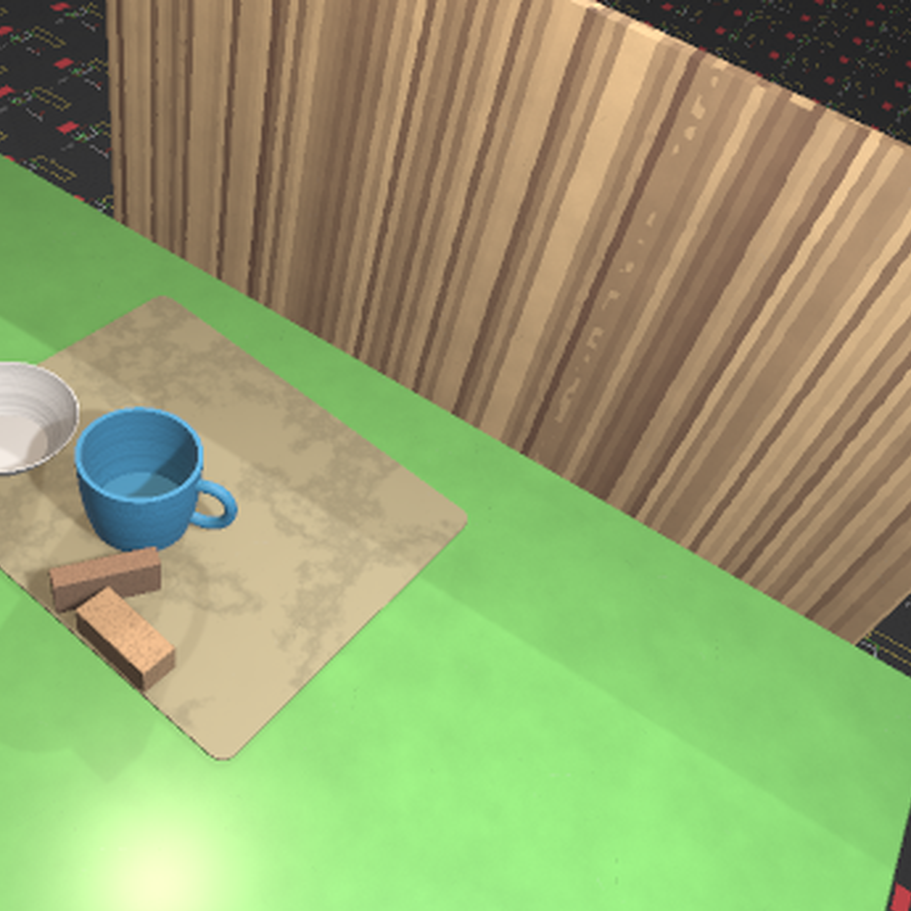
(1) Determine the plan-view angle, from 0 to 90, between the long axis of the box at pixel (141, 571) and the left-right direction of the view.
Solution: 25°.
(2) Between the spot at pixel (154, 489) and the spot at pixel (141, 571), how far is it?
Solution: 3.8 in.
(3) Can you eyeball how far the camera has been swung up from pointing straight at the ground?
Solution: 43°.
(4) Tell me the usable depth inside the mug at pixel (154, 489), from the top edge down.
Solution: 2.7 in.
